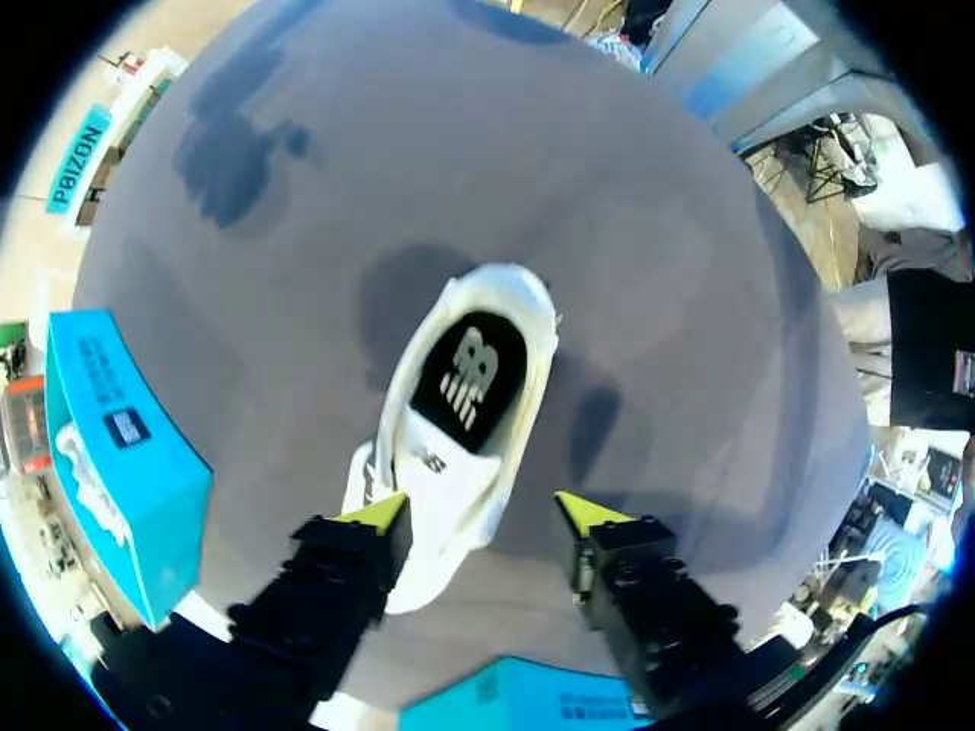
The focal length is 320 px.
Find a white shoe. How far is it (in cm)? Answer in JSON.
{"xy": [465, 392], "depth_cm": 20.8}
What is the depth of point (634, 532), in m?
0.075
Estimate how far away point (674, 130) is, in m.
0.220
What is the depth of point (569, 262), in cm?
23.8
